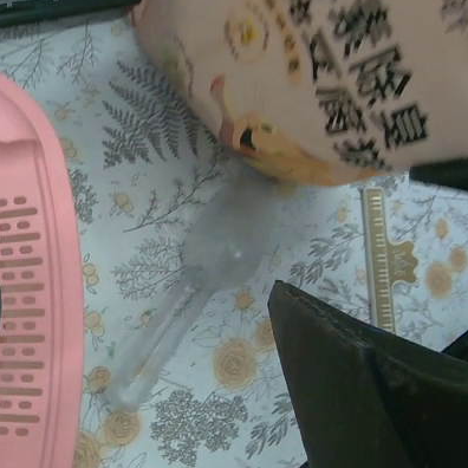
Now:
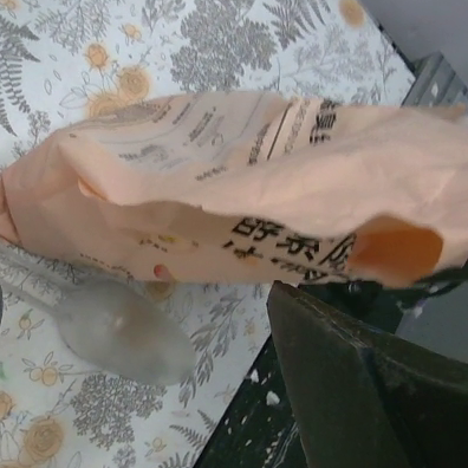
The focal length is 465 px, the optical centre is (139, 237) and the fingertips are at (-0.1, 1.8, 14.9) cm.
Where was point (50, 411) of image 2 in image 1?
[136, 405]
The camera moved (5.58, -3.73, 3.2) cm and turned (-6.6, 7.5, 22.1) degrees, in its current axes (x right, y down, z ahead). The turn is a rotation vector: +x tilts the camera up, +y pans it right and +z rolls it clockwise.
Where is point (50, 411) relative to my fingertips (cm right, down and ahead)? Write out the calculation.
Same point in image 1: (136, 405)
Lens distortion: small
With the camera's turn undone = (136, 405) rotated by (6.6, -7.5, -22.1) degrees = (129, 349)
Disparity in x = 129 - 50 = 79 px
Pixels from centre = 129 - 139 = -10 px
Depth = (focal length * move right - pixels from centre * move ahead) / disparity = (465 * 5.58 - (-10) * 3.2) / 79 = (2594.7 - (-32)) / 79 = 2626.7 / 79 = 33.2 cm
Right of the camera = (x - centre x) * depth / focal length = (50 - 139) * 33.2 / 465 = -6.4 cm
Down from the camera = (y - centre y) * depth / focal length = (411 - 237) * 33.2 / 465 = 12.4 cm
Offset = (right, down, depth) - fingertips = (-6.4, 12.4, 33.2) - (-0.1, 1.8, 14.9) = (-6.3, 10.6, 18.3) cm
Would closing now pinch that exact spot? no
